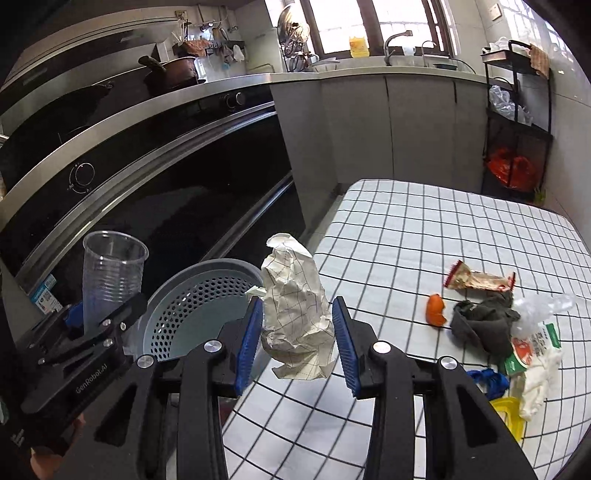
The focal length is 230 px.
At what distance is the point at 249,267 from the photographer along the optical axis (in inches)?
14.58

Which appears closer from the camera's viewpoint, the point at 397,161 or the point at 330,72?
the point at 330,72

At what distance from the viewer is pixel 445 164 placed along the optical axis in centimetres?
94.9

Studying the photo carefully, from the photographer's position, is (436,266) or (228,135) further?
(228,135)

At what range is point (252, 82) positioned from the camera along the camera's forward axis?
55.0 centimetres

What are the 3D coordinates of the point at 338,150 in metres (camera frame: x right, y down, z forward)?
(0.239, -0.588, 1.207)

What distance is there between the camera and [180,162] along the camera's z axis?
0.442 metres

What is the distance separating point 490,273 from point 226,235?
2.053ft

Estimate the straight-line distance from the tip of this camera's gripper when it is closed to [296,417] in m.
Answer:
0.160

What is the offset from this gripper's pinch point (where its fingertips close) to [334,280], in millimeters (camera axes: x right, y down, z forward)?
(56, 7, 212)

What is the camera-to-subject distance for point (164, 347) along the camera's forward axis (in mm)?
356

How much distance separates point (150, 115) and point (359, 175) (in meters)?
1.156

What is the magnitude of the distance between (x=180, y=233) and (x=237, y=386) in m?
0.498

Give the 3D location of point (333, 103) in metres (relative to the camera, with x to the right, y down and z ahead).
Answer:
(0.198, -0.798, 1.017)

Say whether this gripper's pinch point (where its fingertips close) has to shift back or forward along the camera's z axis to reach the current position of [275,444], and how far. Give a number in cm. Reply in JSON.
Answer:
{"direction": "forward", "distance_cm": 4.8}

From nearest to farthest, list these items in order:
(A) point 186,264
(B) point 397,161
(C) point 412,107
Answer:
1. (A) point 186,264
2. (C) point 412,107
3. (B) point 397,161

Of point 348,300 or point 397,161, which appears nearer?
point 348,300

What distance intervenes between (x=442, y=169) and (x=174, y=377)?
4.333ft

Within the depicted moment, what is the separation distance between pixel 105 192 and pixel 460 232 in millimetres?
670

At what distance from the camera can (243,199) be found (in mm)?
657

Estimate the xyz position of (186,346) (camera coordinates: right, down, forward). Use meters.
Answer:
(-0.231, 0.197, 0.408)

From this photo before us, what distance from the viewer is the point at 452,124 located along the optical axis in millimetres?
792

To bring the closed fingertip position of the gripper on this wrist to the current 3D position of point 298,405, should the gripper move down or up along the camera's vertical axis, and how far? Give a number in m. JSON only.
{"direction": "down", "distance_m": 0.134}

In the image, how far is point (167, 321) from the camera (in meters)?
0.384

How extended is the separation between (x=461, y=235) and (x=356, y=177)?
1.021m

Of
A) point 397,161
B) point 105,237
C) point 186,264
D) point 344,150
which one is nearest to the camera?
point 105,237

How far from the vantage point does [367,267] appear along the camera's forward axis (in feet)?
1.134
